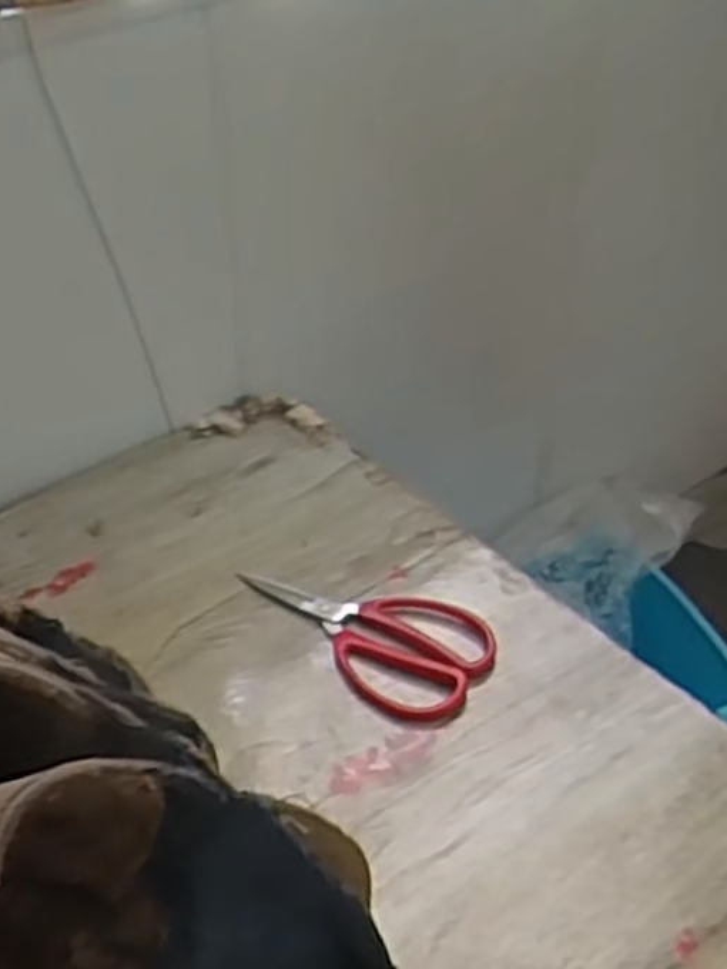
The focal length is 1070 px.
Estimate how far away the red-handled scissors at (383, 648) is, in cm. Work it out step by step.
Opposite edges: (259, 594), (490, 625)
Physical size across the view ≈ 15.8 cm
Size in pixels = sqrt((490 - 259)^2 + (625 - 594)^2) = 233 px
Distance = focal length * physical size / size in pixels = 1070 * 15.8 / 233 = 72.6 cm
